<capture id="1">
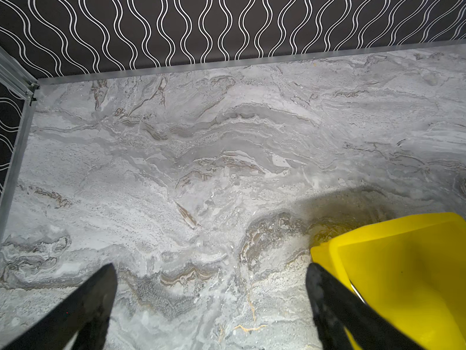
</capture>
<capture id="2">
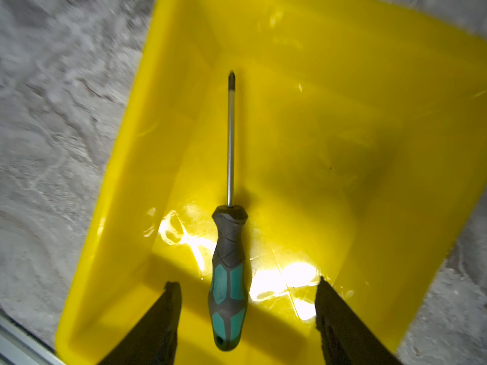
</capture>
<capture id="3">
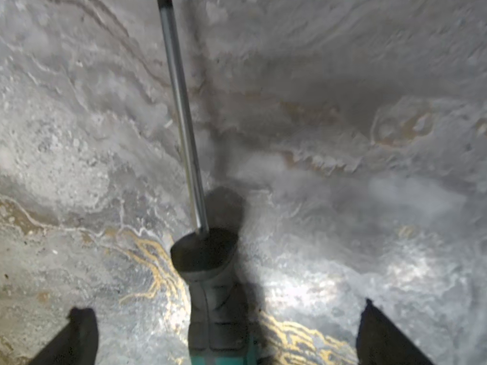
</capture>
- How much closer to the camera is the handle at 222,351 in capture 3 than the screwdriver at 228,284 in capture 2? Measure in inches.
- 0.9 inches
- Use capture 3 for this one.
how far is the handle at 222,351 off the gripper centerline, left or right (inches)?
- 0.1 inches left
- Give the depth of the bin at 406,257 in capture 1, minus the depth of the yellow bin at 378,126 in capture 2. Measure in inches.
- 5.2 inches
